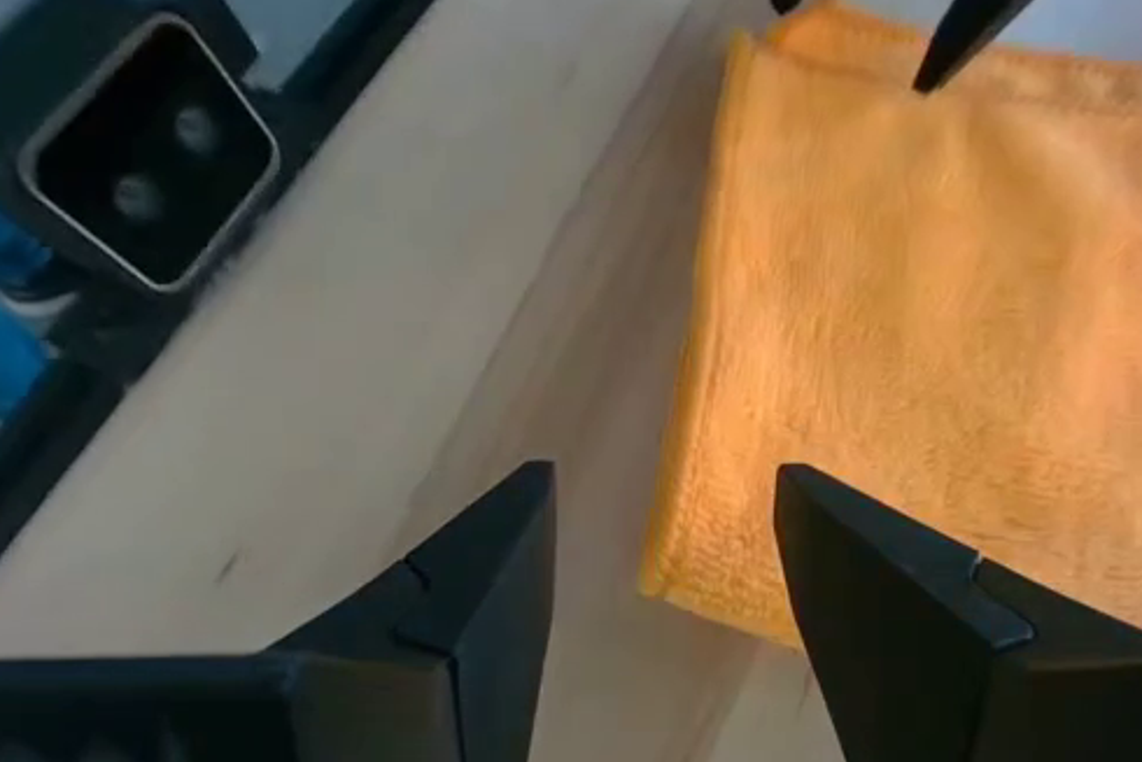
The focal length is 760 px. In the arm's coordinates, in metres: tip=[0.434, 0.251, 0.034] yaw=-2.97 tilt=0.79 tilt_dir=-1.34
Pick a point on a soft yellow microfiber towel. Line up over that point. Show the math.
Soft yellow microfiber towel: at (1028, 318)
Where the gripper would land: (682, 531)
Gap right in the picture: about 0.077 m
Gap up in the picture: about 0.048 m
Picture right, in the arm's axes = (cos(yaw), sin(yaw)) = (cos(-2.97), sin(-2.97)) = (-0.985, -0.171)
Picture up, in the arm's axes = (-sin(yaw), cos(yaw)) = (0.171, -0.985)
Move = gap right * picture right + gap up * picture up = 0.077 * (-0.985, -0.171) + 0.048 * (0.171, -0.985) = (-0.068, -0.060) m
Goal = tip + move = (0.434, 0.251) + (-0.068, -0.060) = (0.366, 0.191) m
Length of the move = sqrt((-0.068)^2 + (-0.060)^2) = 0.091 m
Lined up before moving (within 0.02 m)? 0.091 >= 0.02, so no
